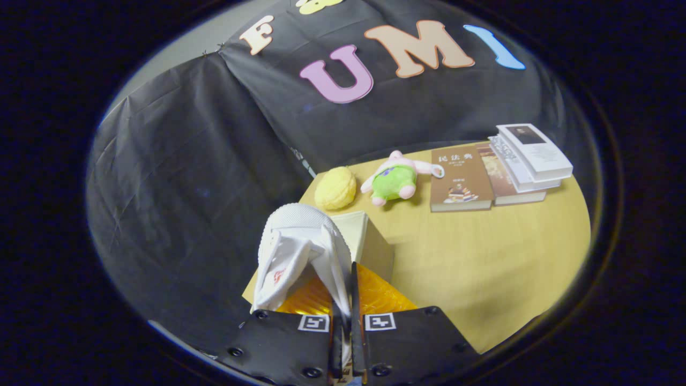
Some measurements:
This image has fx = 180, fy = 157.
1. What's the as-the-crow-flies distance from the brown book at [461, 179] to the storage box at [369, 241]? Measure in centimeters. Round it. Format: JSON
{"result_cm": 34}
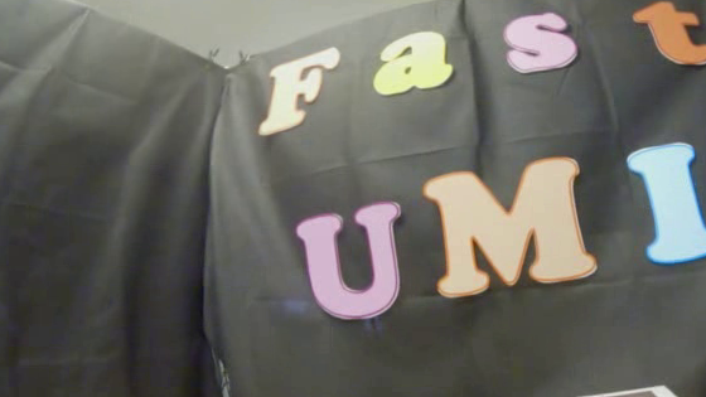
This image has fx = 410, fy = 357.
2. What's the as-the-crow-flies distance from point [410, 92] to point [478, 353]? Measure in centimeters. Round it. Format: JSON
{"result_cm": 85}
